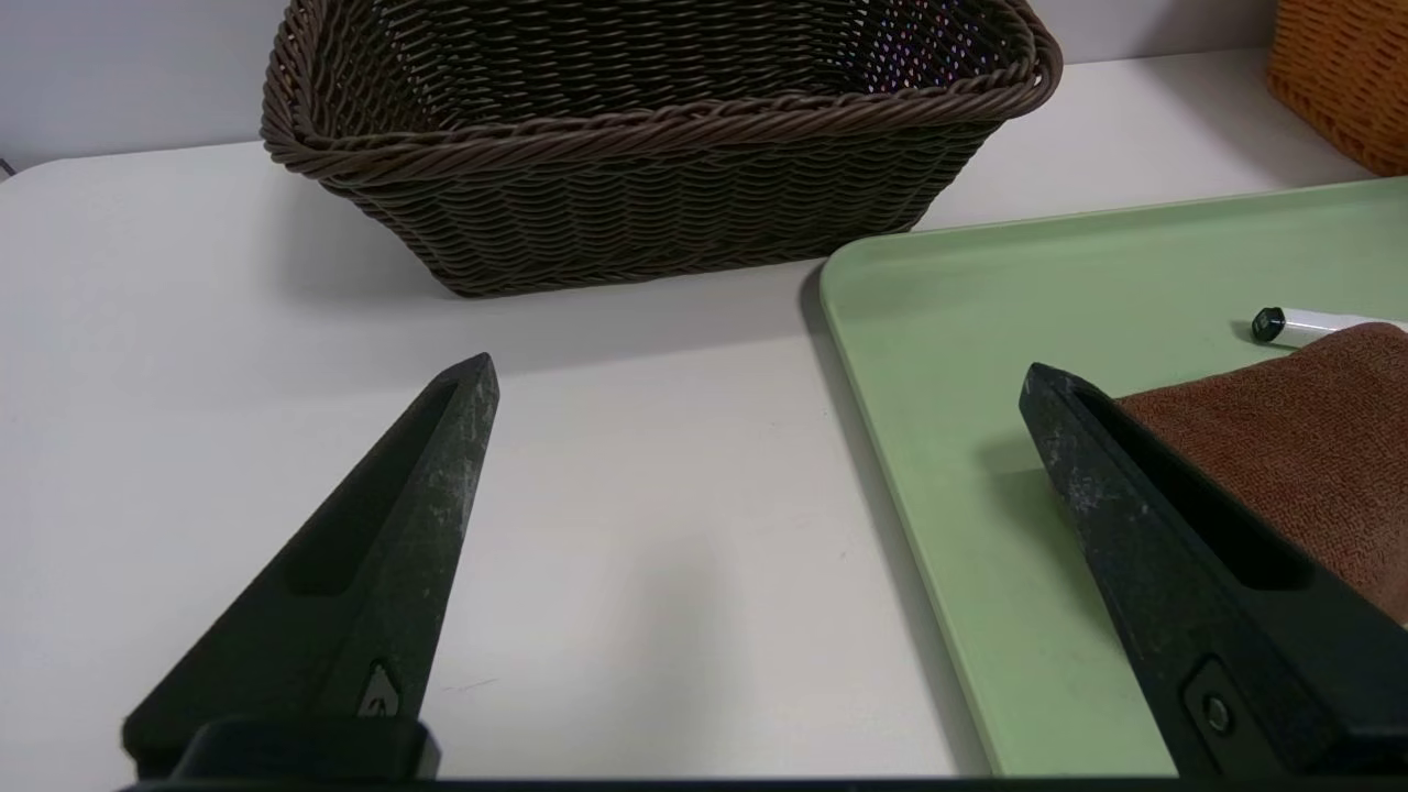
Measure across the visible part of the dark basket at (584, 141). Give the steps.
Physical size ≈ 26.4 cm
Edge pixels: (266, 147), (977, 147)
Apparent size = 977 − 266 = 711 px
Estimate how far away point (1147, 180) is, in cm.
38.5
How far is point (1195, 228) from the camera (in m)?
0.353
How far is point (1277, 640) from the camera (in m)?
0.066
